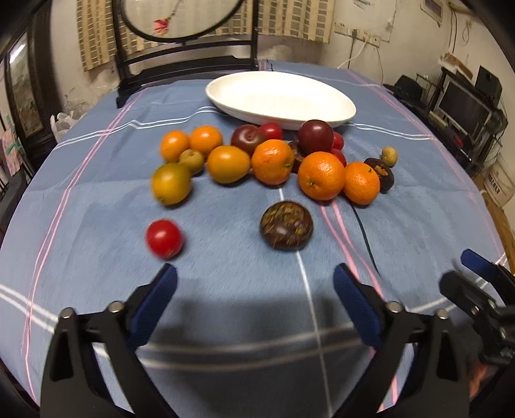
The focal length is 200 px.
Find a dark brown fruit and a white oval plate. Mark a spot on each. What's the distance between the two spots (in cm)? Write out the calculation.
Dark brown fruit: pixel (286, 222), depth: about 14.6 cm
White oval plate: pixel (258, 97), depth: about 31.6 cm
Offset in the image plane: about 21.4 cm
Depth offset = 31.6 - 14.6 = 17.0 cm
Total distance = sqrt(offset in the image plane^2 + depth offset^2) = sqrt(21.4^2 + 17.0^2) = 27.3 cm
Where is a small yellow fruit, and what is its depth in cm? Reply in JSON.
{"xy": [388, 156], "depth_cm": 22.0}
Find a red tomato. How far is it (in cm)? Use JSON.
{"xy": [163, 235], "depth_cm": 13.1}
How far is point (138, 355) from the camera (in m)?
0.094
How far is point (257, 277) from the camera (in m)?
0.139
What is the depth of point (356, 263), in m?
0.141
